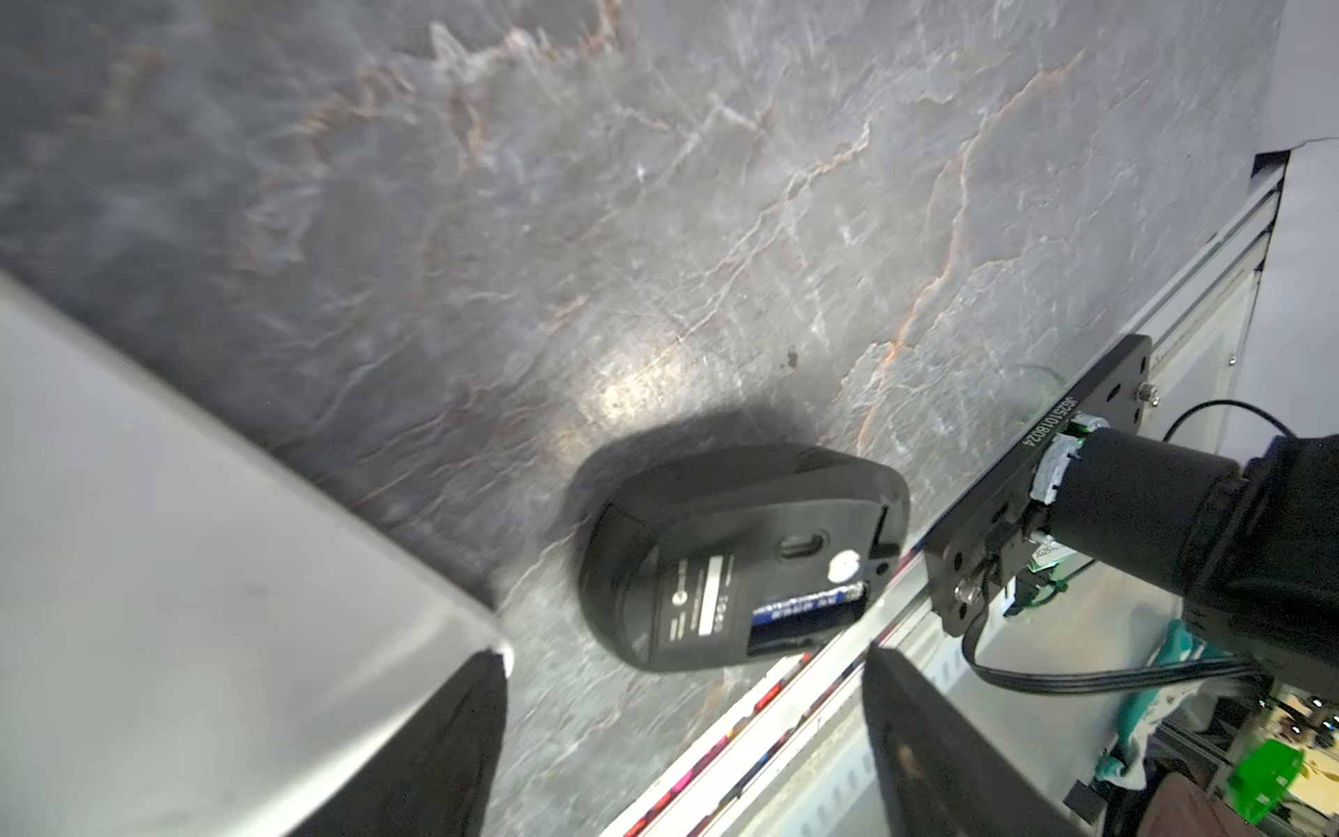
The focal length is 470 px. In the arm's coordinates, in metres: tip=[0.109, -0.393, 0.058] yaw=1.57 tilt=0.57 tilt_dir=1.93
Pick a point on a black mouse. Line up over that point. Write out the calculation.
Black mouse: at (740, 559)
Spot straight below the gripper: (634, 621)
Error right in the picture ≈ 0.026 m
Error up in the picture ≈ 0.011 m
Picture right, in the arm's axes = (cos(yaw), sin(yaw)) = (cos(1.57), sin(1.57)) = (0.001, 1.000)
Picture up, in the arm's axes = (-sin(yaw), cos(yaw)) = (-1.000, 0.001)
Move = error right × picture right + error up × picture up = 0.026 × (0.001, 1.000) + 0.011 × (-1.000, 0.001) = (-0.011, 0.026) m
Target = tip + move = (0.109, -0.393) + (-0.011, 0.026) = (0.098, -0.367) m
Distance to move = √((-0.011)² + 0.026²) = 0.028 m
Lined up before moving (within 0.02 m)? 0.028 ≥ 0.02, so no
